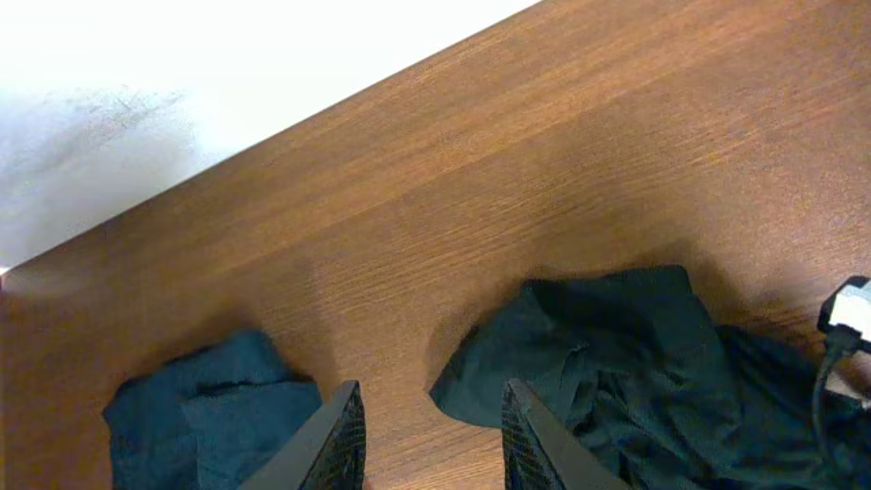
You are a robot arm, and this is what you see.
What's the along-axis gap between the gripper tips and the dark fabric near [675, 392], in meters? 0.186
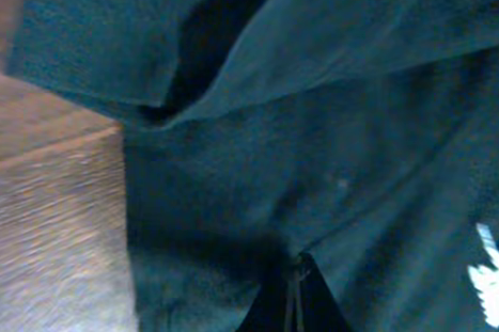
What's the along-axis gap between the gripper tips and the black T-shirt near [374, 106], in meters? 0.036
